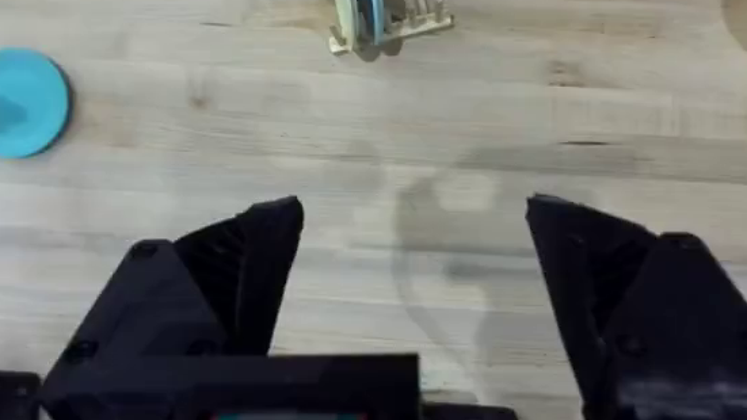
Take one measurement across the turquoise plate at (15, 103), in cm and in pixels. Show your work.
True size: about 11.5 cm
Opposite edges: (22, 49), (22, 157)
Apparent size = 157 - 49 = 108 px
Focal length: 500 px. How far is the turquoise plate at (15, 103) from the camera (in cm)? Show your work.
Distance = focal length * true size / apparent size = 500 * 11.5 / 108 = 53.2 cm
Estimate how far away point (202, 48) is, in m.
0.52
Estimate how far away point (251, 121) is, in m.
0.52
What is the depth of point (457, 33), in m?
0.52
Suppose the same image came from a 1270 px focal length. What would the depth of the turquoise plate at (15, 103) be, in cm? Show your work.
Distance = focal length * true size / apparent size = 1270 * 11.5 / 108 = 135.2 cm
